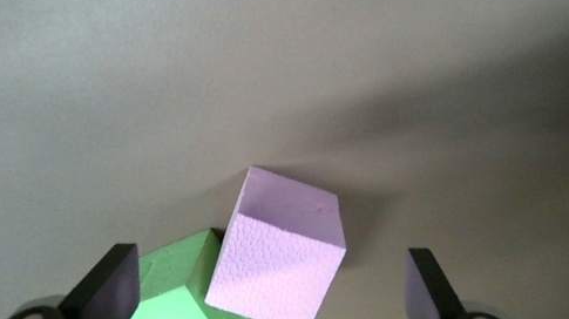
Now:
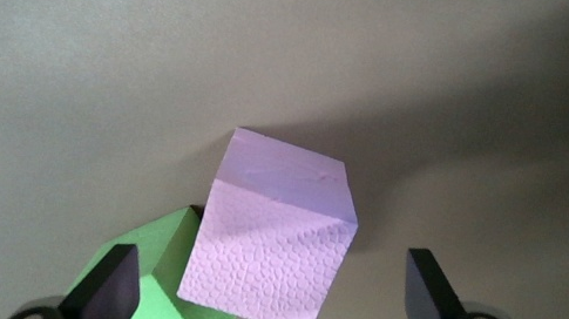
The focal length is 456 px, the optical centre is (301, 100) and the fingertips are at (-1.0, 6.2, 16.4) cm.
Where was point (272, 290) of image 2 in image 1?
[279, 298]
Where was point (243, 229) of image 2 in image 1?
[257, 251]
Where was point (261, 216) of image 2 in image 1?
[271, 241]
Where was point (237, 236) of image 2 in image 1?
[253, 257]
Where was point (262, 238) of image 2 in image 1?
[272, 258]
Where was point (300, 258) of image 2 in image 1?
[302, 274]
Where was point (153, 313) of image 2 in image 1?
[184, 316]
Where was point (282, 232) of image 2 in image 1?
[287, 254]
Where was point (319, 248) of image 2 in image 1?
[316, 266]
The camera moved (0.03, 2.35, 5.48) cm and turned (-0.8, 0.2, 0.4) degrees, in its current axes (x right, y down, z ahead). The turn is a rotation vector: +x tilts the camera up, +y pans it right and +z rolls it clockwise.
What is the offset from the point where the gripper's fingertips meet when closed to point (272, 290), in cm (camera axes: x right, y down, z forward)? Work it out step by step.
In image 1: (279, 298)
Lens distortion: small
With the camera's turn undone = (279, 298) rotated by (0.8, -0.2, -0.4) degrees = (279, 291)
Disparity in x = 279 - 272 = 7 px, too small to triangulate
Depth by eye ≈ 18.7 cm
Right of the camera = (x - centre x) · depth / focal length = (272 - 301) · 18.7 / 456 = -1.2 cm
Down from the camera = (y - centre y) · depth / focal length = (290 - 100) · 18.7 / 456 = 7.8 cm
From the fingertips = (right, down, depth) - fingertips = (-1.2, 7.8, 18.7) - (-1.0, 6.2, 16.4) = (-0.2, 1.6, 2.3) cm
Is that point where the fingertips would close? no
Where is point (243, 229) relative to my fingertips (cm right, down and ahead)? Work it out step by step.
In image 1: (257, 251)
Lens distortion: small
With the camera's turn undone = (257, 251) rotated by (0.8, -0.2, -0.4) degrees = (257, 244)
Disparity in y = 244 - 229 = 15 px
Pixels from centre = 244 - 100 = 144 px
Depth = (focal length · move down - pixels from centre · move ahead) / disparity = (456 · 2.35 - 144 · 5.48) / 15 = (1071.6 - 789.12) / 15 = 282.48 / 15 = 18.8 cm
Right of the camera = (x - centre x) · depth / focal length = (243 - 301) · 18.8 / 456 = -2.4 cm
Down from the camera = (y - centre y) · depth / focal length = (229 - 100) · 18.8 / 456 = 5.3 cm
From the fingertips = (right, down, depth) - fingertips = (-2.4, 5.3, 18.8) - (-1.0, 6.2, 16.4) = (-1.4, -0.9, 2.4) cm
Is that point where the fingertips would close? no
